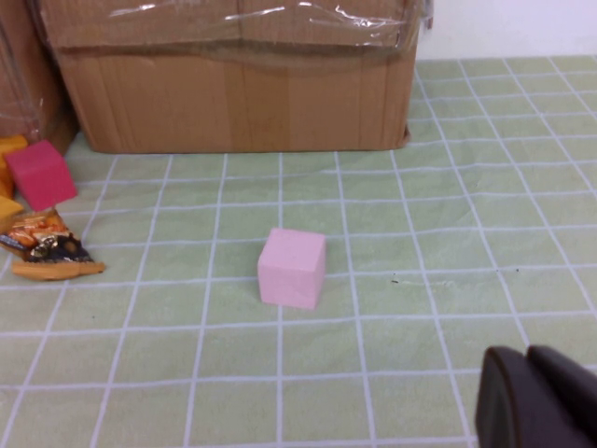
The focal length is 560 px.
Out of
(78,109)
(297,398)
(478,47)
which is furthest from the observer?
(478,47)

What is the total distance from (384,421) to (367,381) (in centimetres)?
3.0

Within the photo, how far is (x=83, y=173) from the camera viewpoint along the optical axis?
1.839 ft

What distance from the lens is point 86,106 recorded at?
1.816 ft

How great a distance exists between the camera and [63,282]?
1.476 ft

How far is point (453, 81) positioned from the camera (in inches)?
27.15

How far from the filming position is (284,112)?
0.553 meters

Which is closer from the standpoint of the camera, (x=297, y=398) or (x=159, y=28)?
(x=297, y=398)

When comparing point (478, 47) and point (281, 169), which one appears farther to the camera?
point (478, 47)

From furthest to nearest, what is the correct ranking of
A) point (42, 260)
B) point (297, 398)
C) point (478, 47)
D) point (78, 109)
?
point (478, 47) → point (78, 109) → point (42, 260) → point (297, 398)

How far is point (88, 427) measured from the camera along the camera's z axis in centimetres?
35.1

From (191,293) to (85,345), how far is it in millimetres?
83

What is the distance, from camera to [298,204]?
1.700ft

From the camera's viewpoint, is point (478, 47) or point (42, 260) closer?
point (42, 260)

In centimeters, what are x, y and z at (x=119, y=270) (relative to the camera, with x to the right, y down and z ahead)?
(-14.3, 2.7, 45.9)

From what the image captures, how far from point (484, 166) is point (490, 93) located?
5.98 inches

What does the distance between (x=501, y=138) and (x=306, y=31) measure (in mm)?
245

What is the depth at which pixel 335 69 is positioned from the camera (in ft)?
1.700

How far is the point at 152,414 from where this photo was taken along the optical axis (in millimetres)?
356

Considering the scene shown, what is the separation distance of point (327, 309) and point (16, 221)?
0.265 m

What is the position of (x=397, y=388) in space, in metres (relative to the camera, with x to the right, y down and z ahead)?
(0.065, 0.098, 0.366)

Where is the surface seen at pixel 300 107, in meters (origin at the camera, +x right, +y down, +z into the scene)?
(0.004, -0.124, 0.548)

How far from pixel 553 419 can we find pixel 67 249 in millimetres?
431
